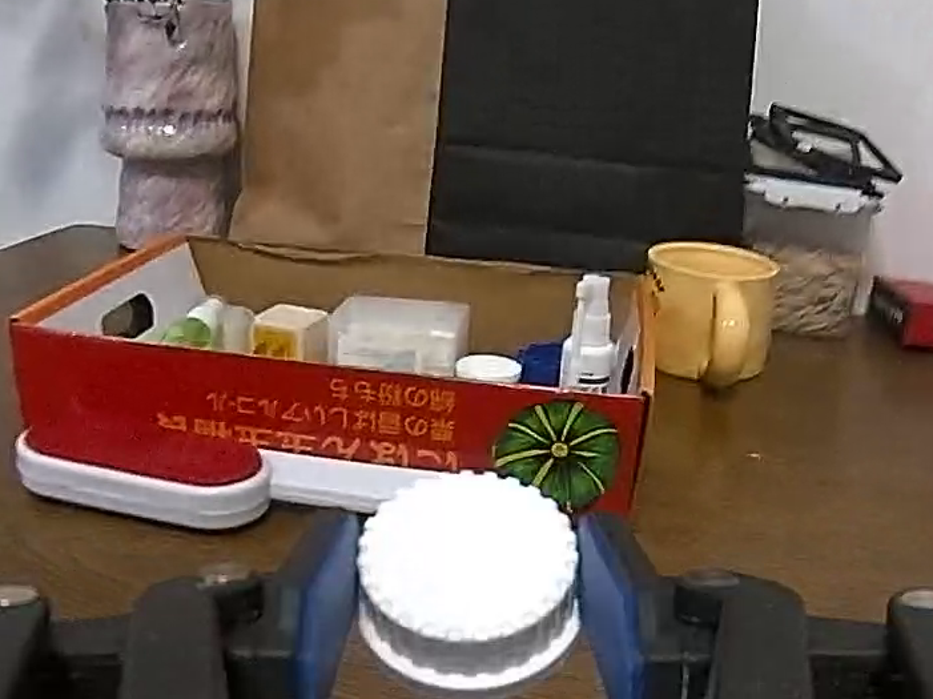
> With the gripper camera view in mind, would the white ribbed cap located at 469,561 be narrower than 6 centimeters? Reply YES or NO.
YES
> I need the white ribbed cap located at 469,561 at the red cardboard box located at 100,393. Do I move it left or right in the picture?
Left
> Against the white ribbed cap located at 469,561, is the red cardboard box located at 100,393 farther from or nearer to the camera? Reply farther or closer.
Farther
